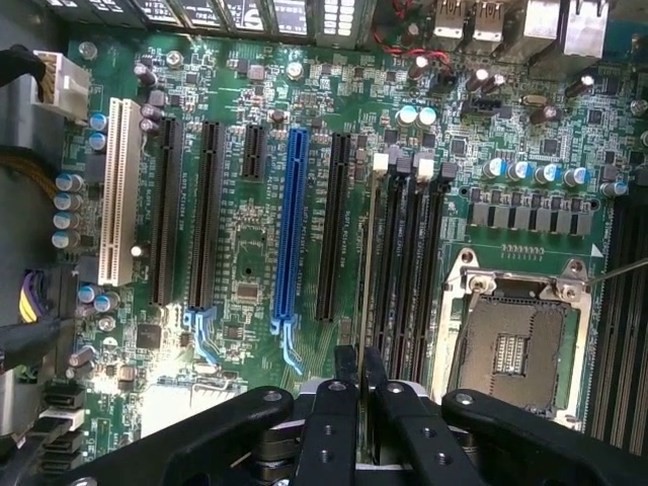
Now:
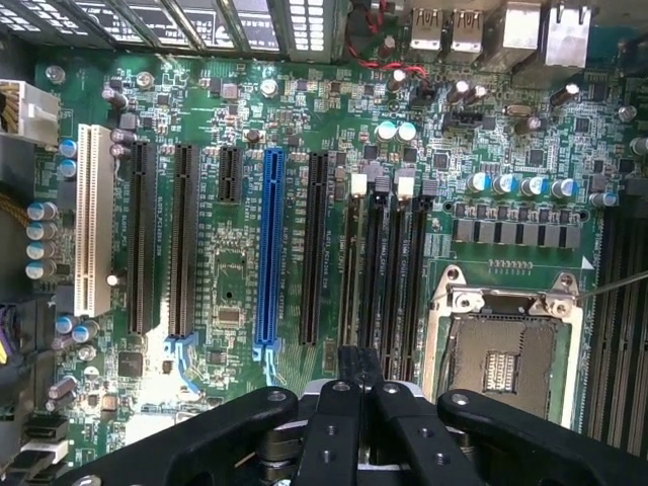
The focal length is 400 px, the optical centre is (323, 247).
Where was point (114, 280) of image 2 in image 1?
[138, 252]
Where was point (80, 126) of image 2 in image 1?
[112, 99]
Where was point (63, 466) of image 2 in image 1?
[79, 434]
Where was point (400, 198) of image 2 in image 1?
[419, 180]
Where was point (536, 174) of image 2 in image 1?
[549, 163]
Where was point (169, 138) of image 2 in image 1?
[196, 116]
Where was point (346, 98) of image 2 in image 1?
[369, 83]
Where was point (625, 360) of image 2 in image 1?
[631, 346]
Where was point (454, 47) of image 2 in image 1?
[475, 36]
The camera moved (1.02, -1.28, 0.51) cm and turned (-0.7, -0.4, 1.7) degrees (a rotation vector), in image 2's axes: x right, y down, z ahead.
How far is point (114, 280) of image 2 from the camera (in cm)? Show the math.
Match in image 1: (138, 252)
Lens distortion: small
Corrected for the turn = (138, 252) rotated by (0.7, 0.4, -1.7) degrees = (142, 253)
Shift in x = 142 − 114 = 28 px
Pixels from centre = 142 − 323 = -181 px
Depth = (focal length × move right − pixels from centre × move ahead) ÷ shift = (400 × 1.02 − (-181) × 0.51) ÷ 28 = (408 − (-92.31)) ÷ 28 = 500.31 ÷ 28 = 17.9 cm
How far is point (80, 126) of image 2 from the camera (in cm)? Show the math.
Match in image 1: (112, 99)
Lens distortion: small
Corrected for the turn = (112, 99) rotated by (0.7, 0.4, -1.7) degrees = (110, 100)
Shift in x = 110 − 80 = 30 px
Pixels from centre = 110 − 323 = -213 px
Depth = (focal length × move right − pixels from centre × move ahead) ÷ shift = (400 × 1.02 − (-213) × 0.51) ÷ 30 = (408 − (-108.63)) ÷ 30 = 516.63 ÷ 30 = 17.2 cm
